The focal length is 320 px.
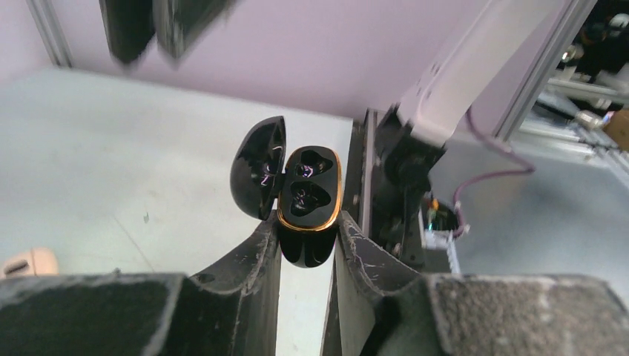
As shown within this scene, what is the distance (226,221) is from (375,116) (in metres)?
0.42

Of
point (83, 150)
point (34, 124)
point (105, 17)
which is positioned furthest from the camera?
point (34, 124)

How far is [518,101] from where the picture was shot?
2.104ft

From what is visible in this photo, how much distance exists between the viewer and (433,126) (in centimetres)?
35.3

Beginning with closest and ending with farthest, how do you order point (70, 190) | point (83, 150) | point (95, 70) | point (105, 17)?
point (105, 17) < point (70, 190) < point (83, 150) < point (95, 70)

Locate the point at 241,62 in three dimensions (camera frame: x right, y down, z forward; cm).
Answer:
(-16.4, -25.3, 69.3)

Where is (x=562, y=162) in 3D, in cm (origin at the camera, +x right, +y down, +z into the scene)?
(50.8, -3.3, 65.2)

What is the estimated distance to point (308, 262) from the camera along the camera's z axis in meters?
0.12

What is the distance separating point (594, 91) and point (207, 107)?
1.14 metres

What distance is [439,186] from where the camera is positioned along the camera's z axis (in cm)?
54.1

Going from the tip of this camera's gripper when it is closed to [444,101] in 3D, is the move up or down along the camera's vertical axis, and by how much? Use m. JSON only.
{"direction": "up", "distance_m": 0.100}

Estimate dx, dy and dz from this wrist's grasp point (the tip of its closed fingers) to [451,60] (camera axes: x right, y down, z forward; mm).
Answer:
(139, -138, 171)

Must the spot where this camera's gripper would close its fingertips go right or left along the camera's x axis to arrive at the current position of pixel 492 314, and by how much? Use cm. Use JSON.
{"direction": "right", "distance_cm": 2.0}

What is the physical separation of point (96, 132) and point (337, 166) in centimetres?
57.2

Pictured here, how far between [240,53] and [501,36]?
20.82 inches

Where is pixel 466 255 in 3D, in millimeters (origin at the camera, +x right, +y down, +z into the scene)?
(204, 104, 430)

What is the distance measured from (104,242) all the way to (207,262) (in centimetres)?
12.8

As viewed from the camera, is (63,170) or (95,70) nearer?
(63,170)

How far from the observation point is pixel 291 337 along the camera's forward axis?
0.32 meters

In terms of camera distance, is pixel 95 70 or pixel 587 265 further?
pixel 95 70

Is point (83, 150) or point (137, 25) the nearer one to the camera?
point (137, 25)

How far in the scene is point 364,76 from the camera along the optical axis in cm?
67.7

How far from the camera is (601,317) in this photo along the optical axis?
0.03 metres

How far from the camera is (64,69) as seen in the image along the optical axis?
2.330 ft

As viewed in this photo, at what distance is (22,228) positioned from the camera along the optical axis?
38.1cm

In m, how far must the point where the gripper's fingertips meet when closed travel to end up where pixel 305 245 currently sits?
0.03

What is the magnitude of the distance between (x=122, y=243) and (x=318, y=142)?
35.6cm
